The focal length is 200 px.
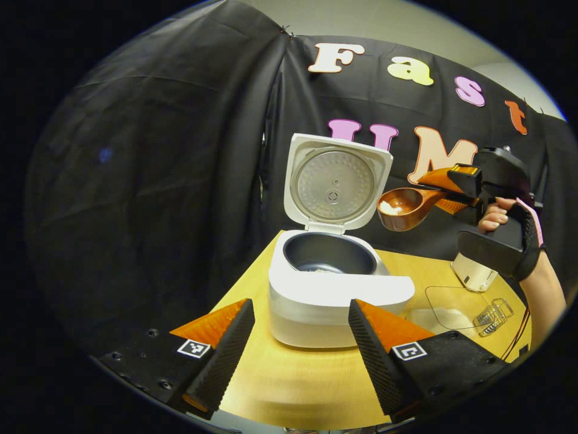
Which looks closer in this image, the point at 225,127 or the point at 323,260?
the point at 323,260

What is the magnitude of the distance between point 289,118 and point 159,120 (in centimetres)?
56.9

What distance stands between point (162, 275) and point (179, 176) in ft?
1.198

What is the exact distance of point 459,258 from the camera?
1.714 ft

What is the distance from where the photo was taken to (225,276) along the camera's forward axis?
85.8cm

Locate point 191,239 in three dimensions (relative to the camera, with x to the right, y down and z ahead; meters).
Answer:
(-0.351, 0.087, 0.625)

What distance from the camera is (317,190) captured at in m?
0.433

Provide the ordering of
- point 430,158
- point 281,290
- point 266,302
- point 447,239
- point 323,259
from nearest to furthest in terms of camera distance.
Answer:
point 281,290, point 266,302, point 323,259, point 430,158, point 447,239

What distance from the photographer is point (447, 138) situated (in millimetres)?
548

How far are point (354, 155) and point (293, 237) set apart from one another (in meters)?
0.244

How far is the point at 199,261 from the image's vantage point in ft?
2.257

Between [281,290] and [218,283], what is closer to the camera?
[281,290]

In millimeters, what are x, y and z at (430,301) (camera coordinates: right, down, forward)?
(413, 284, 401)

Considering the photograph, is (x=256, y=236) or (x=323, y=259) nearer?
(x=323, y=259)

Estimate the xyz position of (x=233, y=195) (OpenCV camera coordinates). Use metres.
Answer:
(-0.232, -0.100, 0.769)

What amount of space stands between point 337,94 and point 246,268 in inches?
42.10

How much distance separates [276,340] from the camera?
0.292 metres

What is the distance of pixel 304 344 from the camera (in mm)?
256

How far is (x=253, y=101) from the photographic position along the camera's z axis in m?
0.672

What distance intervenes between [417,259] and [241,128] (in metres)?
0.948

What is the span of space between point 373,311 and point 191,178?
628mm

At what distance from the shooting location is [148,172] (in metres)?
0.403

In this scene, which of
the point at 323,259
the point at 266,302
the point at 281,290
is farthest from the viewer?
the point at 323,259
